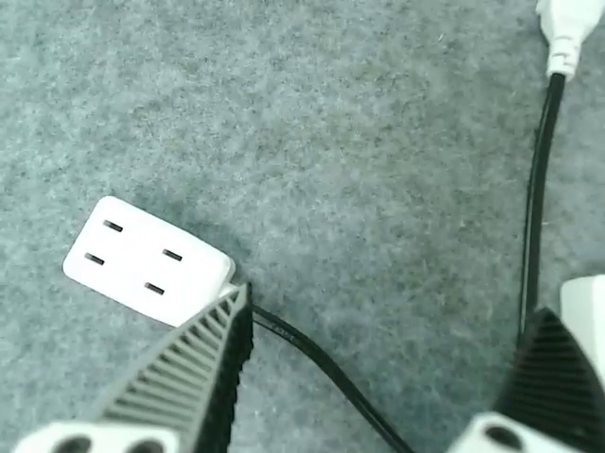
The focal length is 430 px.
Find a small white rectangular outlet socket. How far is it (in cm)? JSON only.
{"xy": [129, 255], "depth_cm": 11.3}
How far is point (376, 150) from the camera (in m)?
0.129
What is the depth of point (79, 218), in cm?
13.3
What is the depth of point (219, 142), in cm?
13.1
